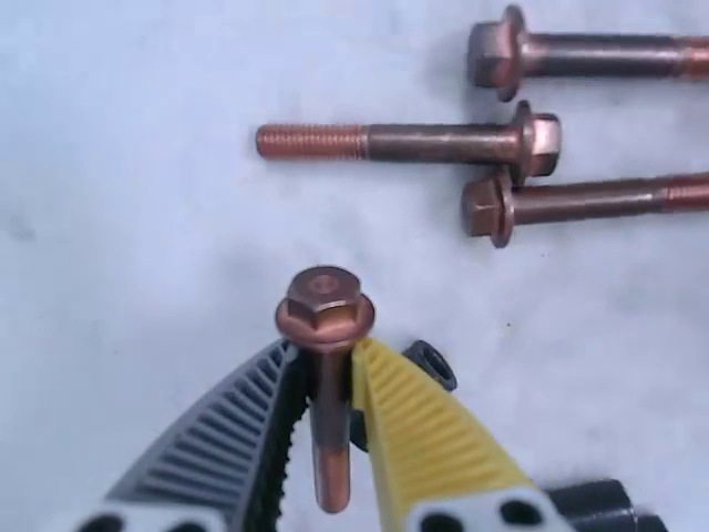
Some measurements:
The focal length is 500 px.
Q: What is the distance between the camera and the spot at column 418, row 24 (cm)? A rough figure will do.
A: Roughly 13 cm.
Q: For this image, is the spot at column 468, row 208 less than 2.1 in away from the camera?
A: No.
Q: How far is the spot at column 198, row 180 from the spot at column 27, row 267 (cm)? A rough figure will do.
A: They're about 7 cm apart.
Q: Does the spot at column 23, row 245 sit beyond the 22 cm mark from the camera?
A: No.
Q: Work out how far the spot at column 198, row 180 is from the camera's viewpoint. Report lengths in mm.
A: 147 mm or so.
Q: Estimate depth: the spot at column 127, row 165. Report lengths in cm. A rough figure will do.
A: Approximately 15 cm.
